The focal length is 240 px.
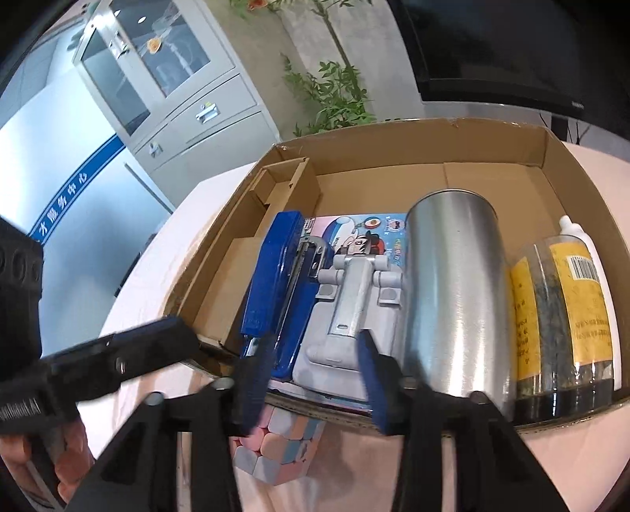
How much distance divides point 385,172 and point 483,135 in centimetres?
16.3

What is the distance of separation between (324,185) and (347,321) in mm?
261

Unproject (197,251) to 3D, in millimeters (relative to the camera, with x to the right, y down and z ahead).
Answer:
(-140, -23, 268)

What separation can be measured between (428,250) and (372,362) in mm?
85

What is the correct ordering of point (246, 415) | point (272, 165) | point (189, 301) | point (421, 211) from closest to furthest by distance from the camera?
1. point (246, 415)
2. point (421, 211)
3. point (189, 301)
4. point (272, 165)

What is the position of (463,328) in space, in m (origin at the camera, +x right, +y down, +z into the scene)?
(0.077, 0.030, 0.106)

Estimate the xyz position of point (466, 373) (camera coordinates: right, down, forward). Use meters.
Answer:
(0.074, 0.050, 0.093)

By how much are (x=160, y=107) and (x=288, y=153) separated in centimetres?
81.8

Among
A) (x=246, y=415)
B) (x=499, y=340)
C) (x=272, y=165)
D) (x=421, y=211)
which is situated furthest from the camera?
(x=272, y=165)

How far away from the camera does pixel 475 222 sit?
0.135 m

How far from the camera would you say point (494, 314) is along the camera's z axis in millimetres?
105

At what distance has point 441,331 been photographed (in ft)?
0.366

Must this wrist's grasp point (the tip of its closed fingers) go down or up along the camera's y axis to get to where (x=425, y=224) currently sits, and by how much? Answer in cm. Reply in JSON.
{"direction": "up", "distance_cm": 6.8}

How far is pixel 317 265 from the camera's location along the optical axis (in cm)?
20.9

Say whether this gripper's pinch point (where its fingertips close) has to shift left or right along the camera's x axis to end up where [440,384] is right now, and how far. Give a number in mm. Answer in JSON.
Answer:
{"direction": "right", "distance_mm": 60}

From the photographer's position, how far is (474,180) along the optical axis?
257 mm

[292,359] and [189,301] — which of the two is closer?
[292,359]

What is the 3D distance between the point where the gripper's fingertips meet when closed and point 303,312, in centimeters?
6.0

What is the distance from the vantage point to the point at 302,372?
0.521 ft

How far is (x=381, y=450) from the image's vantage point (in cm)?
14.7

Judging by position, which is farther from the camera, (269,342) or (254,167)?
(254,167)

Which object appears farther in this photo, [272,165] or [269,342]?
[272,165]

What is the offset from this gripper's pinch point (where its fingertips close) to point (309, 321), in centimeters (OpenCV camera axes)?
(-0.4, 0.2, 5.3)

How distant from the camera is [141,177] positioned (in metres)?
1.111

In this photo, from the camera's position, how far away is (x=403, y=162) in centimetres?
31.8

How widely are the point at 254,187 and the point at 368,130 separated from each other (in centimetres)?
18.7

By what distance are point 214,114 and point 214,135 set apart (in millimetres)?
96
